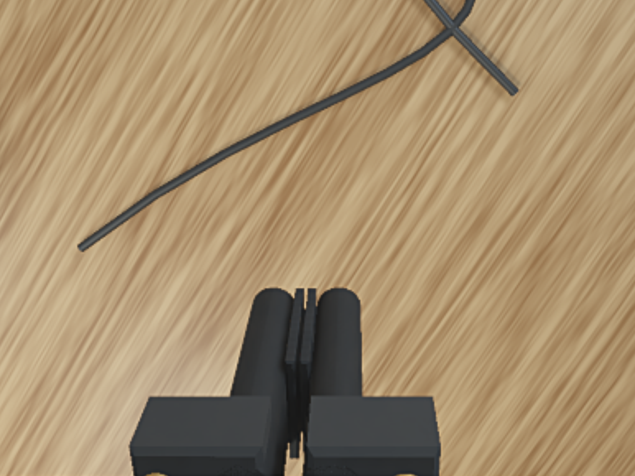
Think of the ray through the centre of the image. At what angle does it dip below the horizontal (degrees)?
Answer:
75°
